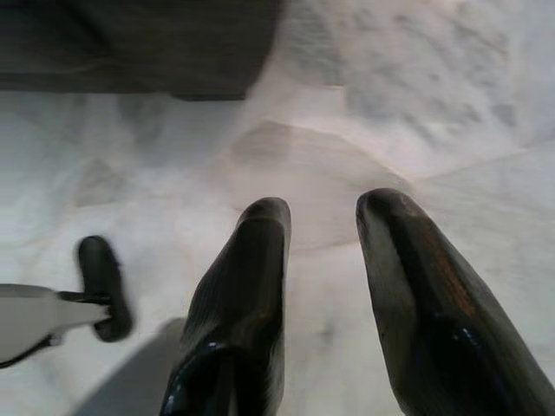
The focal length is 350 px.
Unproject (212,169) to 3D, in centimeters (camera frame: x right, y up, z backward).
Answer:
(-12.1, 5.7, -65.1)

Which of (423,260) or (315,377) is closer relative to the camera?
(423,260)

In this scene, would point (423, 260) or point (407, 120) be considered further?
point (407, 120)

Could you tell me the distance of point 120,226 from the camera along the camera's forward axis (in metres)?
0.645

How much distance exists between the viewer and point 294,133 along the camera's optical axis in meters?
0.656

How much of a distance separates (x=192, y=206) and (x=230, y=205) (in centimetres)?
7.0

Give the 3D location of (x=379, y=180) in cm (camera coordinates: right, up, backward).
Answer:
(19.0, 3.6, -65.0)

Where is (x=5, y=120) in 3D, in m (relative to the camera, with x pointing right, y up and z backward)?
(-0.549, 0.159, -0.706)

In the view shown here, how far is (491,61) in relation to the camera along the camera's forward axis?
0.662m

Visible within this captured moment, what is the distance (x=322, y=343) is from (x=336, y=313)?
2.41 inches

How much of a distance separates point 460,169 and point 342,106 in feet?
0.822

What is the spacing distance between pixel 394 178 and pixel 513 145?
235 millimetres

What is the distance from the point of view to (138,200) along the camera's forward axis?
648 mm

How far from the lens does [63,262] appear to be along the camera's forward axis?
644mm

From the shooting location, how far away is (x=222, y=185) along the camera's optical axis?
25.53 inches

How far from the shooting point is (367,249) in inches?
3.67

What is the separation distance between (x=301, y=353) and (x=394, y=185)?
351 mm

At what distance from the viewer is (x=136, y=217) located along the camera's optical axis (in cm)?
64.6

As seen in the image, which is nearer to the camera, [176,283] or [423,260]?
[423,260]

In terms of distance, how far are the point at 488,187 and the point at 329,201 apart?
301 millimetres

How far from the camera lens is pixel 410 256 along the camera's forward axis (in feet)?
0.216
